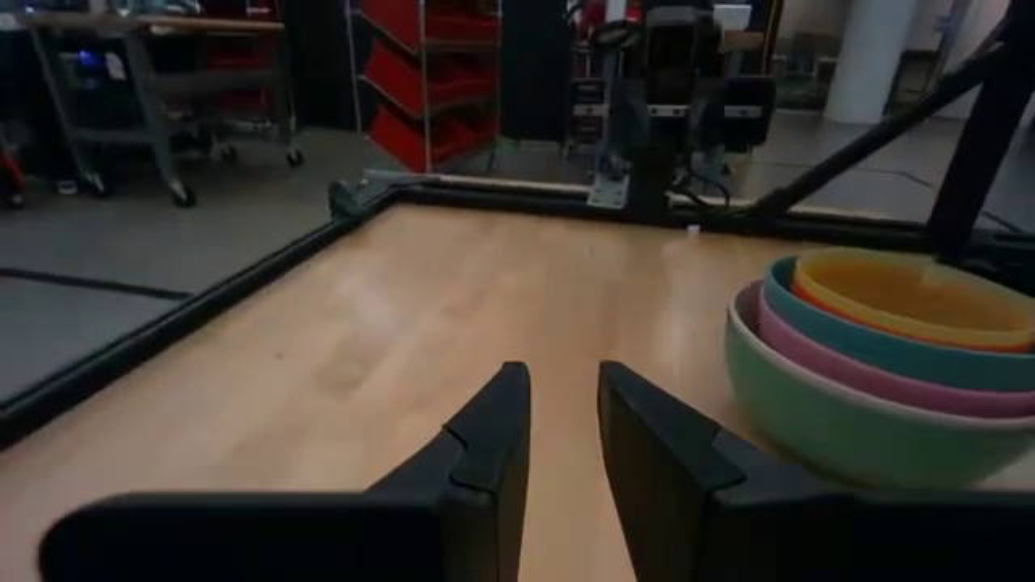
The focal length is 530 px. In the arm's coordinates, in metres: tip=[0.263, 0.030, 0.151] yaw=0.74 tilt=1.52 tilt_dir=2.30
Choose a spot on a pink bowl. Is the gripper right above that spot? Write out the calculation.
Pink bowl: pixel (841, 372)
Going straight down, the gripper lands: below the picture
Error right in the picture ≈ 0.159 m
Error up in the picture ≈ 0.138 m
Picture right, in the arm's axes = (cos(yaw), sin(yaw)) = (cos(0.74), sin(0.74)) = (0.738, 0.674)
Picture up, in the arm's axes = (-sin(yaw), cos(yaw)) = (-0.674, 0.738)
Move = error right × picture right + error up × picture up = 0.159 × (0.738, 0.674) + 0.138 × (-0.674, 0.738) = (0.024, 0.209) m
Goal = tip + move = (0.263, 0.030) + (0.024, 0.209) = (0.287, 0.239) m
Distance to move = √(0.024² + 0.209²) = 0.210 m
Lined up (within 0.02 m)? 0.210 ≥ 0.02, so no
